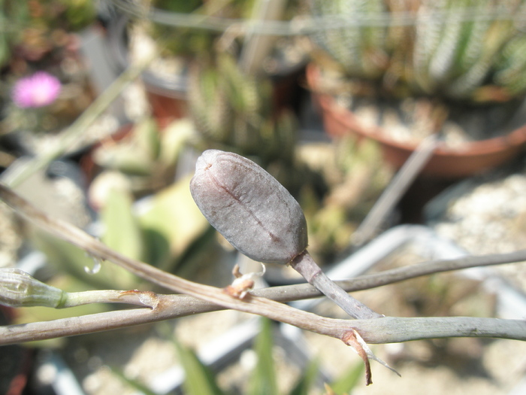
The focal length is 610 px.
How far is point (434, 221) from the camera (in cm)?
38.0
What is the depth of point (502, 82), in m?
0.351
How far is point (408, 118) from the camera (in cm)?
37.4
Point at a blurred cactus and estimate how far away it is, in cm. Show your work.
Pixel: (239, 112)
Edge pixels: (191, 71), (291, 157)
Size in the image = √((291 − 191)² + (157 − 71)²) = 132 px
Physical size ≈ 7.1 cm
Depth = focal length × physical size ÷ size in the image = 610 × 7.1 ÷ 132 = 32.8 cm
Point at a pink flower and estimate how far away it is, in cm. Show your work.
Pixel: (36, 90)
Edge pixels: (12, 97), (59, 83)
Size in the image = √((59 − 12)² + (97 − 83)²) = 49 px
Physical size ≈ 3.5 cm
Depth = focal length × physical size ÷ size in the image = 610 × 3.5 ÷ 49 = 43.6 cm
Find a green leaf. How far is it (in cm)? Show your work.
Pixel: (172, 223)
Edge pixels: (161, 268), (184, 178)
Size in the image = √((184 − 161)² + (268 − 178)²) = 93 px
Physical size ≈ 4.7 cm
Depth = focal length × physical size ÷ size in the image = 610 × 4.7 ÷ 93 = 30.8 cm
